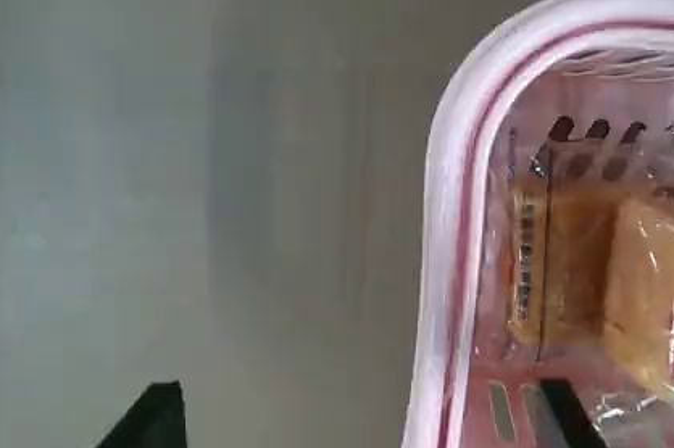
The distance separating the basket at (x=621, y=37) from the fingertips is 10.8cm.
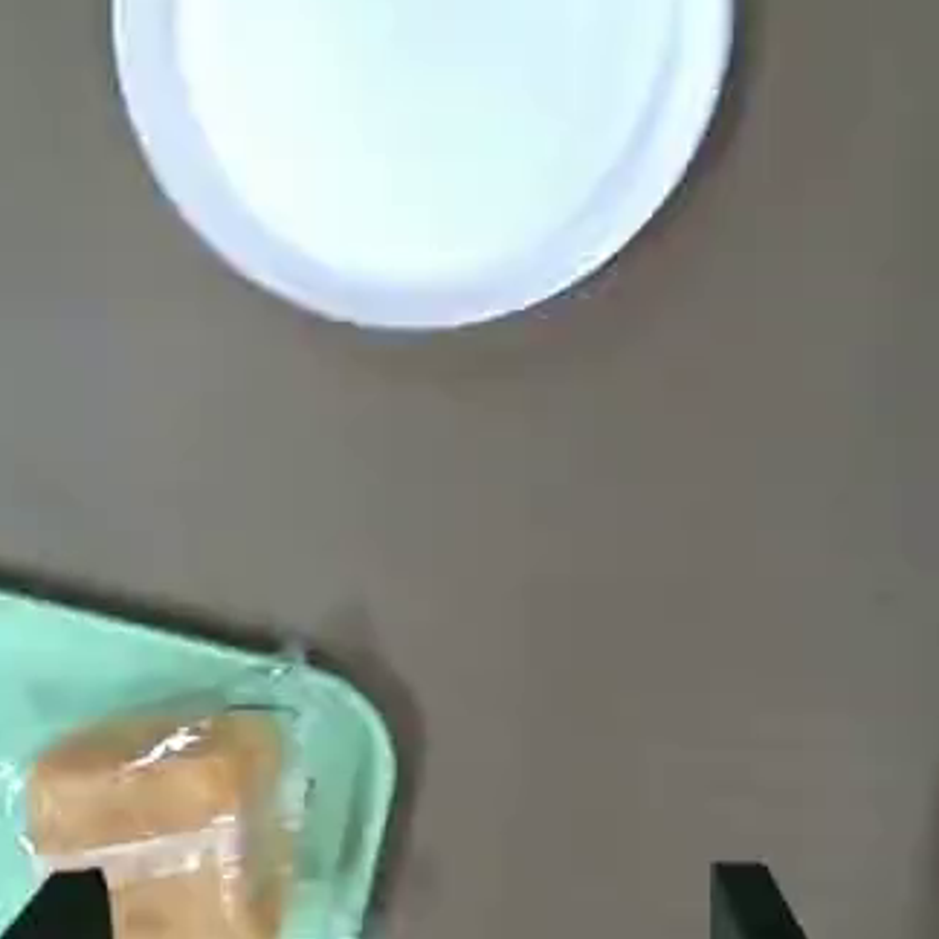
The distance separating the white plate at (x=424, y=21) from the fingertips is 27.5cm.
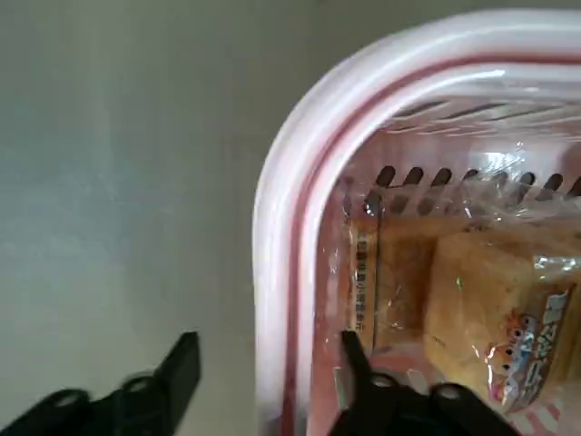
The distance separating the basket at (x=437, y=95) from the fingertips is 12.0cm.
